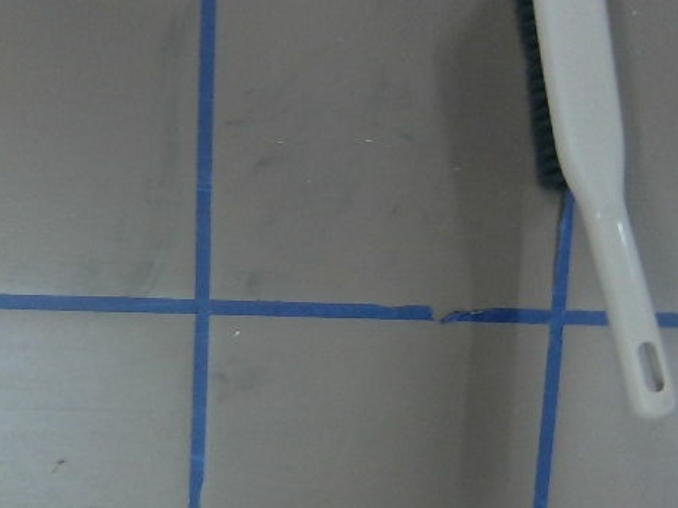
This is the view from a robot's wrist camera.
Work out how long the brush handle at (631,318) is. I'd say 4.9 inches.
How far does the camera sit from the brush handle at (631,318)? Depth: 14.8 inches.
